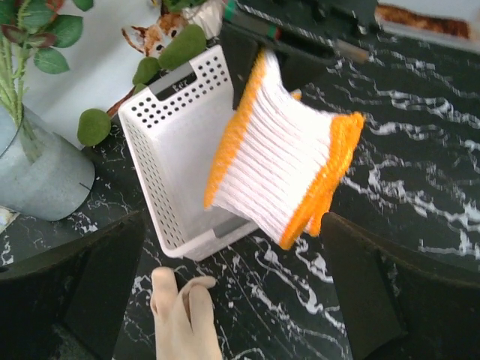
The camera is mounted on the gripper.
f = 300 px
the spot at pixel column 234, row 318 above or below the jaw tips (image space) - Below
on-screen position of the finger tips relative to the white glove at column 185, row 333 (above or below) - Above
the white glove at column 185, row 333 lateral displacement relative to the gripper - Left: 2.3 in
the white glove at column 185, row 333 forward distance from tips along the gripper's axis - 0.2 in
